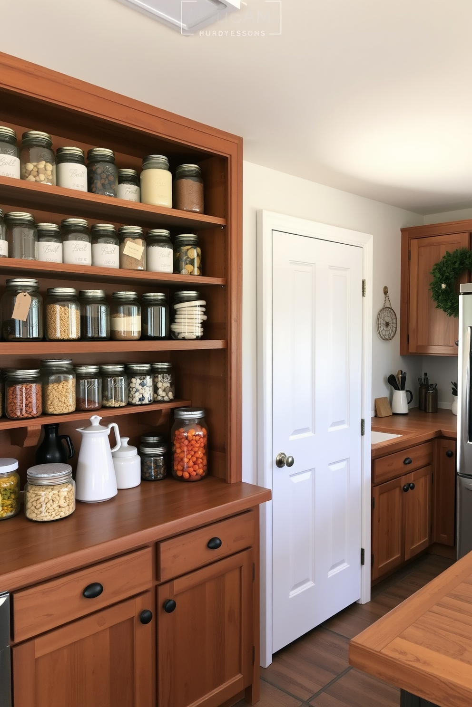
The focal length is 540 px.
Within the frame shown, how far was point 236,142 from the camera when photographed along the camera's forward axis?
2.32m

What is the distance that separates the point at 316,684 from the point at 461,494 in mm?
1477

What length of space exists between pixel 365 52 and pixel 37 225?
47.0 inches

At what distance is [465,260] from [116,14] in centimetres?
284

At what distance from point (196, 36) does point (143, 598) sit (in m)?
1.72

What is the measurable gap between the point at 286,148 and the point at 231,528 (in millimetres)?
1652

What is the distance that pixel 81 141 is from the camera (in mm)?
2143

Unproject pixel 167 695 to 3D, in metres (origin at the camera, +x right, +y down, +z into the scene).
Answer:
(-0.24, 1.18, 1.88)

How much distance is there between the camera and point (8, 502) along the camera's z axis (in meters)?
1.81

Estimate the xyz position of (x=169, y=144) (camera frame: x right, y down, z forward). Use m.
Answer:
(-0.27, -0.85, 2.21)

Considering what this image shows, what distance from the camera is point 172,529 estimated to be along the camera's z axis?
6.04ft

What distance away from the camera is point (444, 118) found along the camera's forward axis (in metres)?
2.14

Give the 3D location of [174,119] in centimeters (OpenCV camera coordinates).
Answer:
(-23, -90, 209)

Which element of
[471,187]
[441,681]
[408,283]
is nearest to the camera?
[441,681]

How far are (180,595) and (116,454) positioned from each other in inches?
23.5

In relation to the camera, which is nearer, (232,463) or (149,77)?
(149,77)

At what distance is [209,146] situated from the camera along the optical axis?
2.22m

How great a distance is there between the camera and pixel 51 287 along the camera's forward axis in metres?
2.12

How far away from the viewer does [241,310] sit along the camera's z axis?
7.91 ft

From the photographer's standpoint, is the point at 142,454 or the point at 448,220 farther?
the point at 448,220

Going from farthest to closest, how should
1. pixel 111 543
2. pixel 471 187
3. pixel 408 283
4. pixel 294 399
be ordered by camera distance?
pixel 408 283 → pixel 471 187 → pixel 294 399 → pixel 111 543

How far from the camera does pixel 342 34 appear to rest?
152cm
